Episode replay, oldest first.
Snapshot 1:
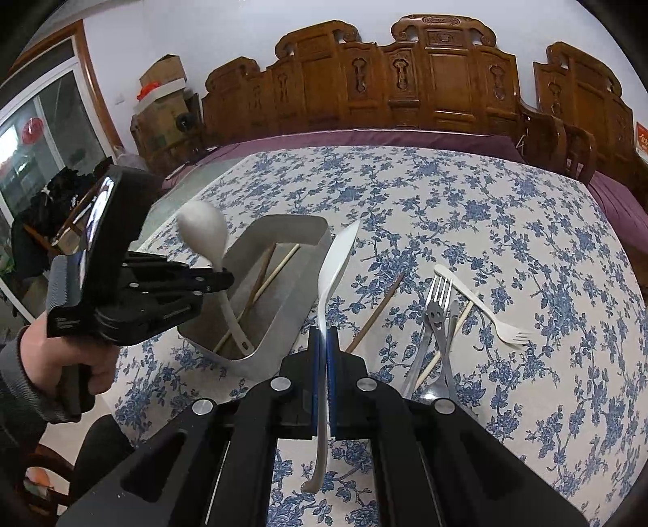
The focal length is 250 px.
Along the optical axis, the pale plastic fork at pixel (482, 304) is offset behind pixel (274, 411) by 17cm.
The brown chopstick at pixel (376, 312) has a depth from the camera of 27cm.
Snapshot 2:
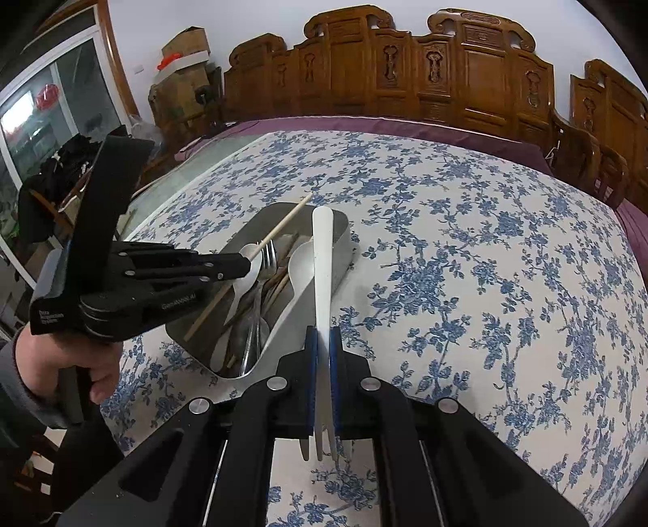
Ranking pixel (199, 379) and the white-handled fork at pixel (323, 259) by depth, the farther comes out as pixel (199, 379).
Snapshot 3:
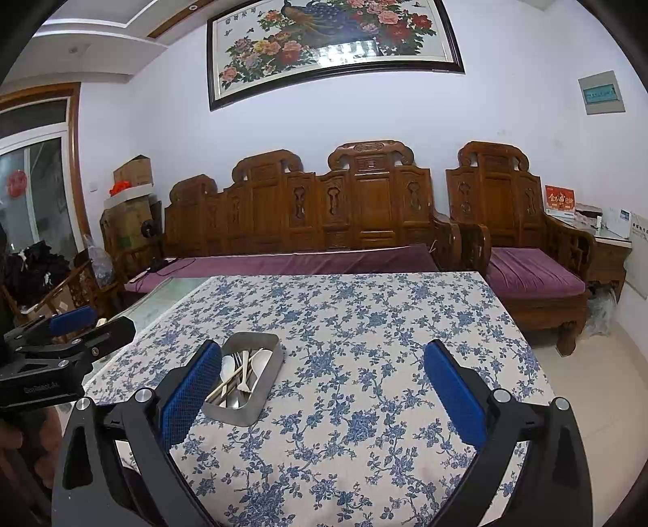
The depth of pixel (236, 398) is 41cm.
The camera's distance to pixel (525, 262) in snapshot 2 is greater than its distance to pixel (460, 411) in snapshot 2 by 18cm.
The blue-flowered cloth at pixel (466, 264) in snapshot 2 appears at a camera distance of 26cm.
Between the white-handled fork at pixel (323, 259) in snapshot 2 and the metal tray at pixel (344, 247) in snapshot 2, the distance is 12cm.
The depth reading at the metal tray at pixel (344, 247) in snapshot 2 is 26cm.
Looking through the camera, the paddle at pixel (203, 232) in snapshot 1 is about 21cm away.
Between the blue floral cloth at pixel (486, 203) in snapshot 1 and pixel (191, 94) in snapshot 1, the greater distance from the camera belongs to pixel (191, 94) in snapshot 1.
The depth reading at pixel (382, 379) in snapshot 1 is 22cm.
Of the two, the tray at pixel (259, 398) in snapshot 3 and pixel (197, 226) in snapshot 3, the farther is pixel (197, 226) in snapshot 3.
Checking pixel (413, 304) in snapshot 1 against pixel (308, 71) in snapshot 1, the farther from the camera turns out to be pixel (308, 71) in snapshot 1.
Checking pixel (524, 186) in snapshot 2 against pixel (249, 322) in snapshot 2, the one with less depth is pixel (249, 322) in snapshot 2.
